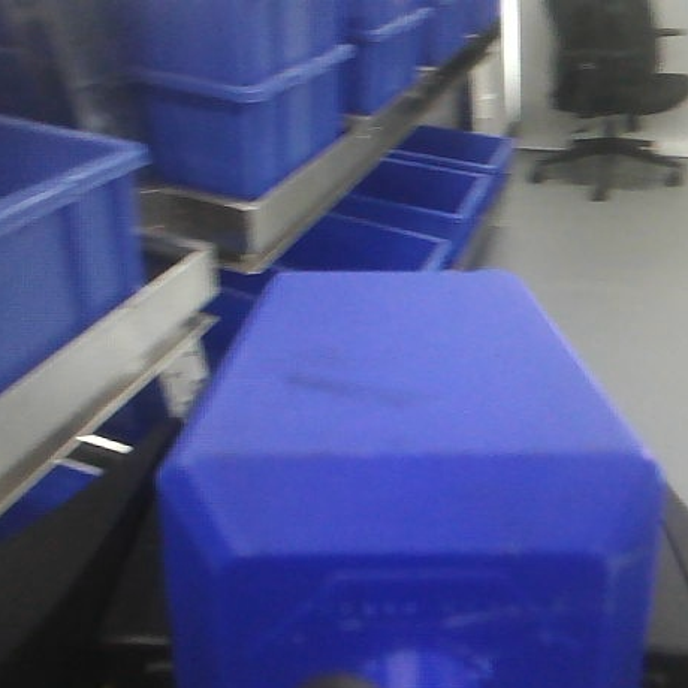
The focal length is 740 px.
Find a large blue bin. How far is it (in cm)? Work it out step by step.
Position in the image: (409, 497)
Endpoints: (159, 495), (661, 495)
Size in pixels = 661 - 159 = 502 px
Real size ≈ 4.8 cm
Distance = focal length * real size / size in pixels = 740 * 4.8 / 502 = 7.1 cm
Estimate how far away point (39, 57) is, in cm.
72.8
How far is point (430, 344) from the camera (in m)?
0.097
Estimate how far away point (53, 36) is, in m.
0.726
